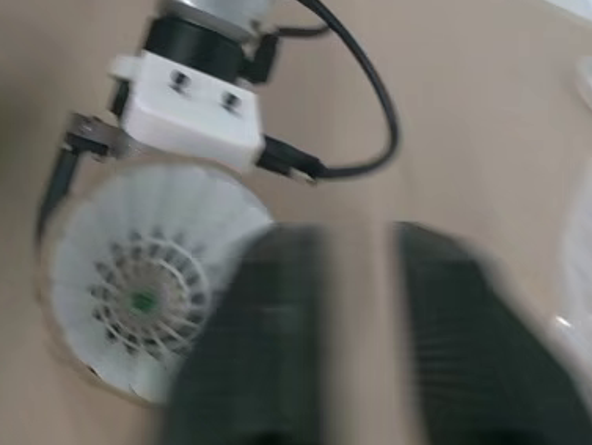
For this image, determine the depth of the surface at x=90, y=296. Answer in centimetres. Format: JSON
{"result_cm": 18.0}
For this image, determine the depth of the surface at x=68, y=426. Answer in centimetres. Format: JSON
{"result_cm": 26.5}
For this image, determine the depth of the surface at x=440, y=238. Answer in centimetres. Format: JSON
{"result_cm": 8.7}
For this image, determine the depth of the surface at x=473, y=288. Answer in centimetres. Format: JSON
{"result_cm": 7.7}
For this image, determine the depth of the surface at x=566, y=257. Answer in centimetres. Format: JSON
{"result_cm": 47.7}
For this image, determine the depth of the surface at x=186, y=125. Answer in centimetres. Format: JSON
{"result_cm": 21.0}
